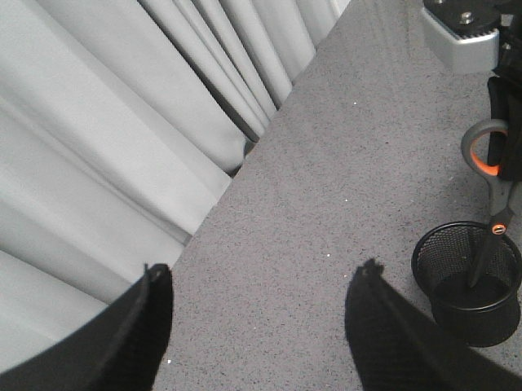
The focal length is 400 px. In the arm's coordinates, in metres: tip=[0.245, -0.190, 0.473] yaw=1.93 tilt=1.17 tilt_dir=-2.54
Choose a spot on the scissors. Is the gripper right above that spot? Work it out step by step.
Scissors: pixel (504, 191)
Going straight down, the gripper lands: below the picture
Error right in the picture ≈ 0.107 m
Error up in the picture ≈ 0.140 m
Picture right, in the arm's axes = (cos(yaw), sin(yaw)) = (cos(1.93), sin(1.93)) = (-0.352, 0.936)
Picture up, in the arm's axes = (-sin(yaw), cos(yaw)) = (-0.936, -0.352)
Move = error right × picture right + error up × picture up = 0.107 × (-0.352, 0.936) + 0.140 × (-0.936, -0.352) = (-0.169, 0.051) m
Goal = tip + move = (0.245, -0.190) + (-0.169, 0.051) = (0.076, -0.139) m
Length of the move = √((-0.169)² + 0.051²) = 0.177 m
Lined up (within 0.02 m)? 0.177 ≥ 0.02, so no
